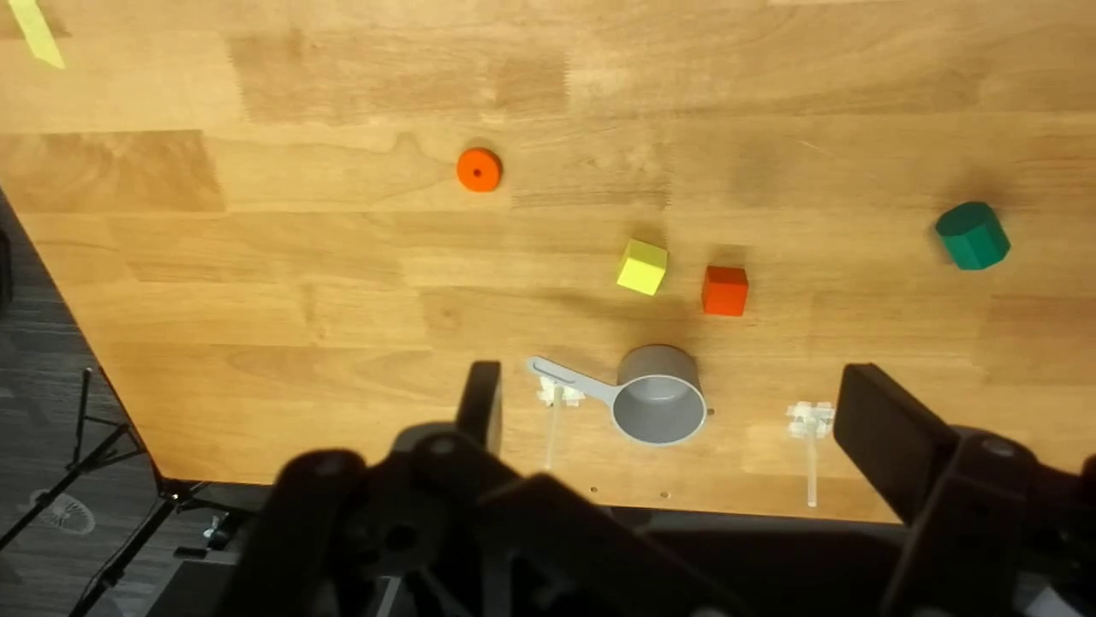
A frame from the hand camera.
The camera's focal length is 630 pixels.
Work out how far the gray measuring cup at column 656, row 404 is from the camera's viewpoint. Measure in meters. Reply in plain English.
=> Looking through the camera, the gray measuring cup at column 656, row 404 is about 0.625 meters away.
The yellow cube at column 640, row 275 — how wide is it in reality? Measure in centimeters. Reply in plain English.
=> The span of the yellow cube at column 640, row 275 from edge to edge is 3.8 centimeters.
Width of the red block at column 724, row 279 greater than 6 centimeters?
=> no
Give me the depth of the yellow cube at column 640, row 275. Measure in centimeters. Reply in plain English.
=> From where the picture was taken, the yellow cube at column 640, row 275 is about 53.3 centimeters away.
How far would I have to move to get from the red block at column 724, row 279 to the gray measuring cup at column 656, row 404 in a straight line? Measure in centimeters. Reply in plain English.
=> The estimated distance from the gray measuring cup at column 656, row 404 to the red block at column 724, row 279 is 15.6 centimeters.
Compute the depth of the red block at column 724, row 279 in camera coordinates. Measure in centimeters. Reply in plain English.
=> Looking through the camera, the red block at column 724, row 279 is about 53.3 centimeters away.
